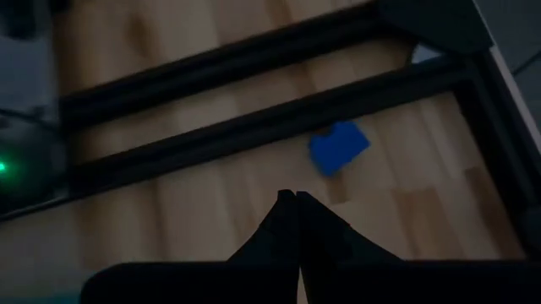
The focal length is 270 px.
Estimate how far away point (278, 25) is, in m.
0.209
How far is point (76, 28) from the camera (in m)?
0.222
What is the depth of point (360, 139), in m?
0.177
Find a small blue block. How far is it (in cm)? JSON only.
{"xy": [335, 149], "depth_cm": 17.7}
